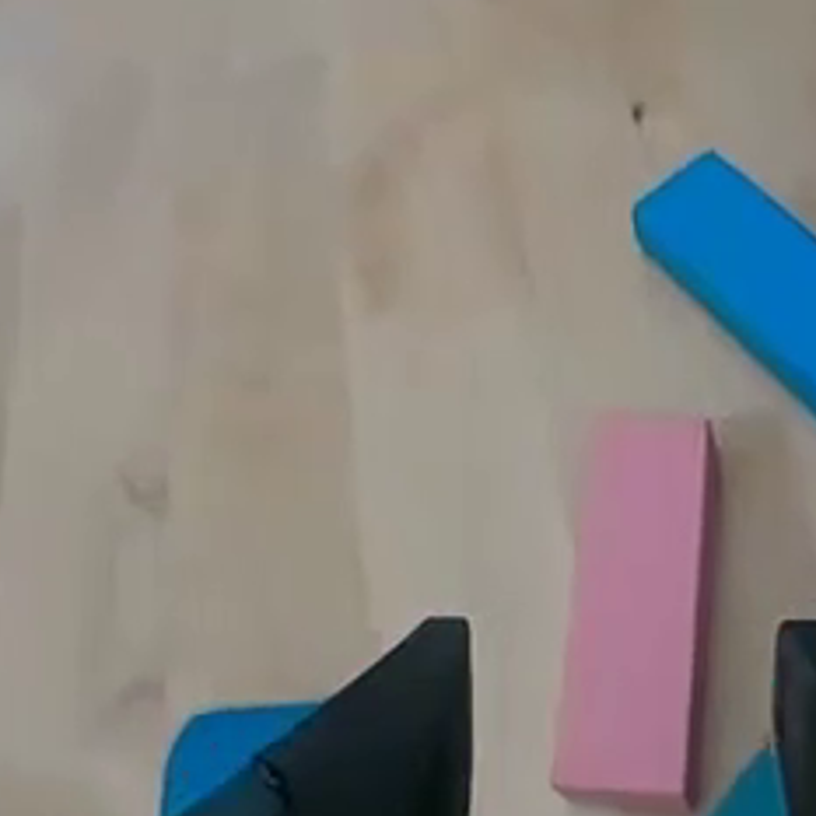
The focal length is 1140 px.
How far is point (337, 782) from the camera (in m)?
0.07
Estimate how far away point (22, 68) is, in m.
0.36
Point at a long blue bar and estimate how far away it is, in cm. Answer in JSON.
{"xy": [789, 292], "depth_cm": 23.5}
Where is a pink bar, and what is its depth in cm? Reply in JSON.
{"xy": [632, 607], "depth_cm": 21.4}
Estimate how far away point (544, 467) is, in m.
0.25
